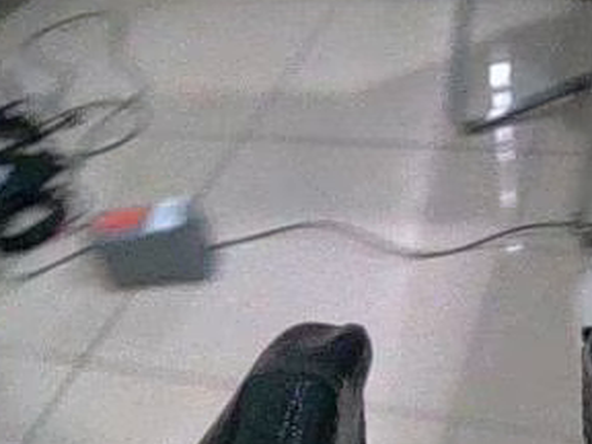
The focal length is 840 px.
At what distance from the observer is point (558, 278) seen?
107.3 cm

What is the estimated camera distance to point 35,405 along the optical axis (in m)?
1.13

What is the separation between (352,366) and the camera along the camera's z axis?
8.5cm

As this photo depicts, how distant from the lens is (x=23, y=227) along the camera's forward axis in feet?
4.76

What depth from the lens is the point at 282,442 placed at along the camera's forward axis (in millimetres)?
69
